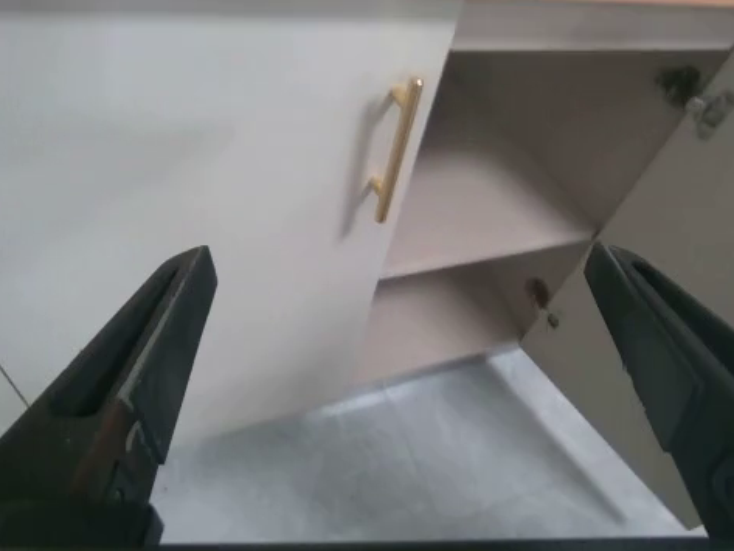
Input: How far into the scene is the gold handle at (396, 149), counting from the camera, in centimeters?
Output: 42.7 cm
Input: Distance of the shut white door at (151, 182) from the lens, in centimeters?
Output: 37.3 cm
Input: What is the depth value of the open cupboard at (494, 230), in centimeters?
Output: 73.5 cm
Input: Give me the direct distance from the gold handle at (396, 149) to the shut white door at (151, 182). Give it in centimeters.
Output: 19.6 cm
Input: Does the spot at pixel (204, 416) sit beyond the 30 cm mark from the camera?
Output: yes
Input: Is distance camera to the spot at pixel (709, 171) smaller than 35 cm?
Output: no
